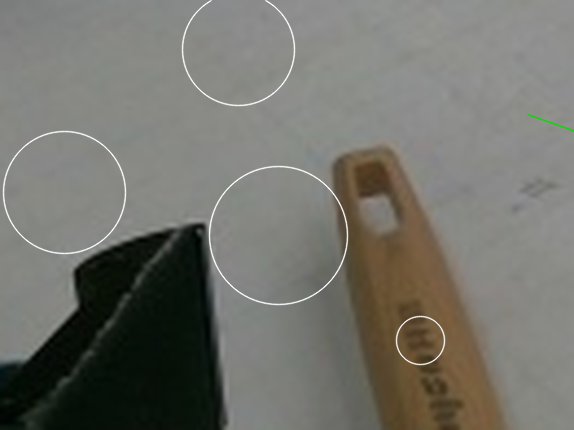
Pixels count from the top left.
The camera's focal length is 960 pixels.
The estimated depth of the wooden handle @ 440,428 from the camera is seventeen centimetres.
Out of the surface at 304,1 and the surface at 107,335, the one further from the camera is the surface at 304,1.
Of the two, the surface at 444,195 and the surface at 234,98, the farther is the surface at 234,98.
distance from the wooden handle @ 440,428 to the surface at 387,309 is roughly three centimetres
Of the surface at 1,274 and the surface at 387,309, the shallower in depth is the surface at 387,309.
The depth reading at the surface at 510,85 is twenty-eight centimetres.
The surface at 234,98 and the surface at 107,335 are twenty-two centimetres apart.
